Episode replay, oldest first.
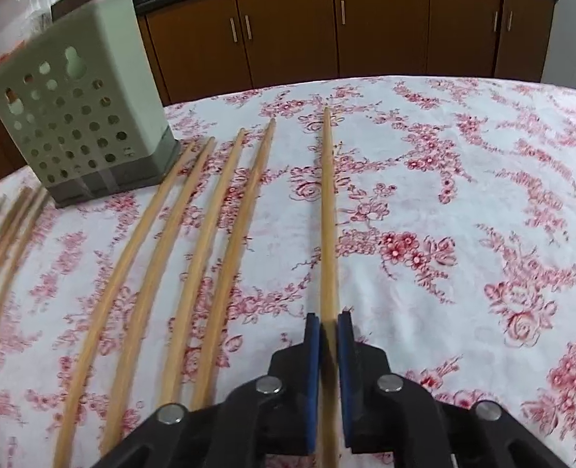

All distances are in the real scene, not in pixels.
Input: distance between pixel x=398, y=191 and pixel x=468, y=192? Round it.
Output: 0.05 m
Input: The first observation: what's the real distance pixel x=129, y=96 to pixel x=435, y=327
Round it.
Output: 0.22 m
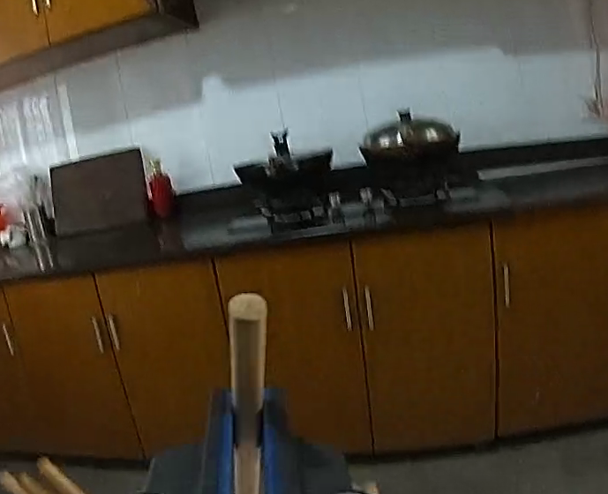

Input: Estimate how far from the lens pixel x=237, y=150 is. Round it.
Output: 1.97 m
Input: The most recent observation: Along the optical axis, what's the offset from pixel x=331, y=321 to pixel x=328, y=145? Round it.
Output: 0.45 m
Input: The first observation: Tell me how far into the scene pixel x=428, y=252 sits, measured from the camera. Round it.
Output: 0.15 m
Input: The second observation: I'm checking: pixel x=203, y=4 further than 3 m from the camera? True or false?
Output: False
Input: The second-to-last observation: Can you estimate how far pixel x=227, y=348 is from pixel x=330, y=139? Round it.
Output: 0.16 m
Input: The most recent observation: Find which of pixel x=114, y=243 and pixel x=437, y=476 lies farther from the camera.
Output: Pixel x=114, y=243
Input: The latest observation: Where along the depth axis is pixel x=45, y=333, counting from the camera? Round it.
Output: 1.60 m
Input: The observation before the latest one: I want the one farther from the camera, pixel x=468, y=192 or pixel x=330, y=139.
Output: Pixel x=330, y=139
